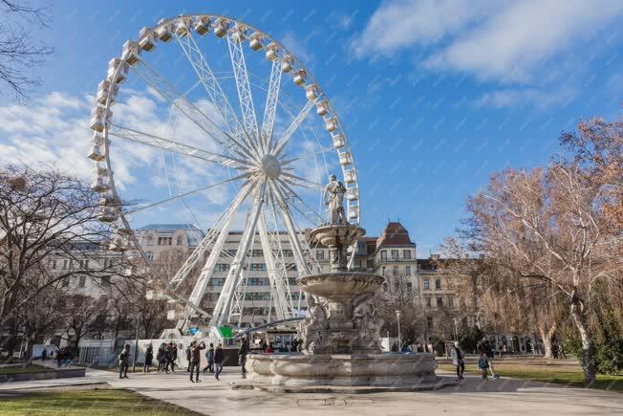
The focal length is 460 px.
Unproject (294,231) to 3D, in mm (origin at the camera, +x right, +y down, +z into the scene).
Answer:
(-1014, 1448, 27938)

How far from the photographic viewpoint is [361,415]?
7.83 m

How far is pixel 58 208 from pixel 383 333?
43154mm

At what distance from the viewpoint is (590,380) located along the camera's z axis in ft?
47.2

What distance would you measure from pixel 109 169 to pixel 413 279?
56525mm

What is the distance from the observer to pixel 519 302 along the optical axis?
750 inches

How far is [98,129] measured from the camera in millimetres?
22094

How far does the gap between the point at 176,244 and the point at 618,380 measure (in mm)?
68435

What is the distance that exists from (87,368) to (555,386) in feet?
85.0

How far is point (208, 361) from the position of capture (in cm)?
2139

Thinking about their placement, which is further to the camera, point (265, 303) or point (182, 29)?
point (265, 303)

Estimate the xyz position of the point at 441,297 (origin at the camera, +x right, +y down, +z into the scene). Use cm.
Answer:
(1933, 1331, 6831)

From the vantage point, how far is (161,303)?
4616 cm

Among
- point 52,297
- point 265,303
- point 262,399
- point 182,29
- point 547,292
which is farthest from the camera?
point 265,303

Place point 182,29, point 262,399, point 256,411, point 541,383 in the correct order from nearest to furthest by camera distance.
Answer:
point 256,411 → point 262,399 → point 541,383 → point 182,29

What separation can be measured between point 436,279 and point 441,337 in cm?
1806

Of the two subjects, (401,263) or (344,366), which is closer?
(344,366)

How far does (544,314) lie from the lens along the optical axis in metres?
19.8

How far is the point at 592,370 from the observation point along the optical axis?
47.8 ft

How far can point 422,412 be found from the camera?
26.6 ft

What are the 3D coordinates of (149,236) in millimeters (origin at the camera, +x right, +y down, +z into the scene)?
(-25567, 4525, 72750)

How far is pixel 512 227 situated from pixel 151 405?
67.3 ft

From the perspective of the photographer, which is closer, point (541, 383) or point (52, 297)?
point (541, 383)
